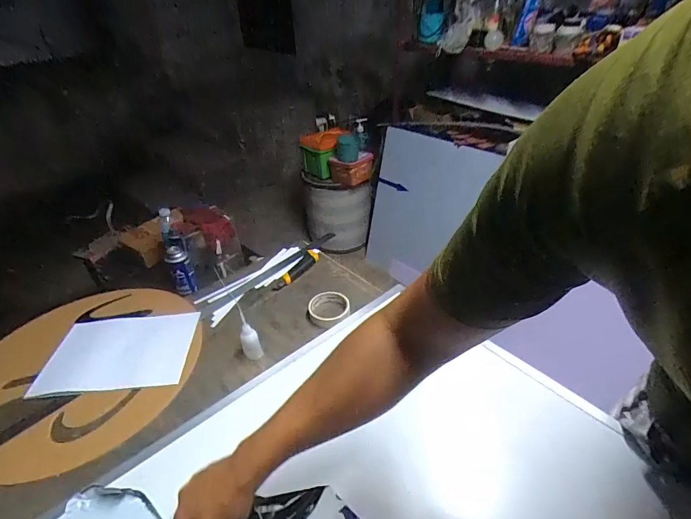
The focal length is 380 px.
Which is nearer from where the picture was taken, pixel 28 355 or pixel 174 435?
pixel 174 435

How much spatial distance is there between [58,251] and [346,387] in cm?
141.5

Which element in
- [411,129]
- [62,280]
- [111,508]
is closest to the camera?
[111,508]

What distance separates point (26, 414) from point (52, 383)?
0.259 feet

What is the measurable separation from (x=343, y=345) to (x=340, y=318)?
383mm

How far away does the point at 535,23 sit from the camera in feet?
4.537

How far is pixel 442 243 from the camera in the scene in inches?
90.65

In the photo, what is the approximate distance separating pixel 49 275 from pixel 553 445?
5.337ft

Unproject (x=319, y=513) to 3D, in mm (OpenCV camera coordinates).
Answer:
(-34, 333, 503)

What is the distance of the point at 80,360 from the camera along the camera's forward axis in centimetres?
77.3

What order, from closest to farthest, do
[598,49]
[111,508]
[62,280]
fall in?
1. [111,508]
2. [598,49]
3. [62,280]

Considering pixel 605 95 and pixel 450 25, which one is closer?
pixel 605 95

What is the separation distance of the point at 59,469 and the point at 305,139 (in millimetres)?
1653

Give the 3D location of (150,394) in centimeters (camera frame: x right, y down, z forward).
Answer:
(-34.7, 24.0, 68.1)

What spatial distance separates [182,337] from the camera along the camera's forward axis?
0.832 metres

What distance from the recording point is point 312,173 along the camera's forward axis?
2082 millimetres

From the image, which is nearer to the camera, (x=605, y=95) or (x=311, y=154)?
(x=605, y=95)

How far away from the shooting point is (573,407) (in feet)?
1.986

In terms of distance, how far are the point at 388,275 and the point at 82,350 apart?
1.515 meters

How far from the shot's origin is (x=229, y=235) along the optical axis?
1.091 metres

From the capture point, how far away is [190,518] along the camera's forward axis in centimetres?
42.0

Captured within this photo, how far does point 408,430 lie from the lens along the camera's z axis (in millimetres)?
613

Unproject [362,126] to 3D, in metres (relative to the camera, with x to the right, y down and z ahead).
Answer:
(0.092, -0.710, 2.045)
